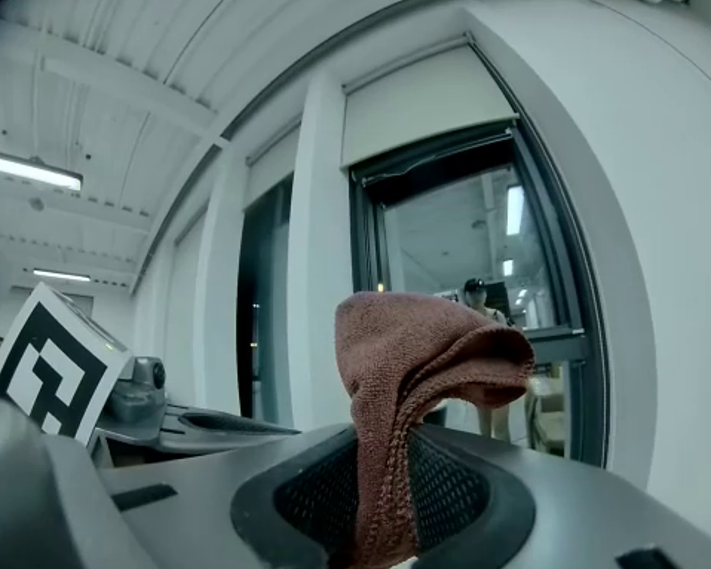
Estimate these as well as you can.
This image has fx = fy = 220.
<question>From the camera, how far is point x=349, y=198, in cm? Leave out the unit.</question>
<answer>98.9</answer>
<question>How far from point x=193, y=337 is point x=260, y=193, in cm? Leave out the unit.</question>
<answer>98.9</answer>
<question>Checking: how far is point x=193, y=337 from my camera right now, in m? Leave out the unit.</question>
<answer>1.237</answer>
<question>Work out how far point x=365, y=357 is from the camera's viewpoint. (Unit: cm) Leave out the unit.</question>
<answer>9.9</answer>
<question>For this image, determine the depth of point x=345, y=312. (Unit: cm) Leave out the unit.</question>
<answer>11.9</answer>
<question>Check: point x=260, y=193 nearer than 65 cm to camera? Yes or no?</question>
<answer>No</answer>
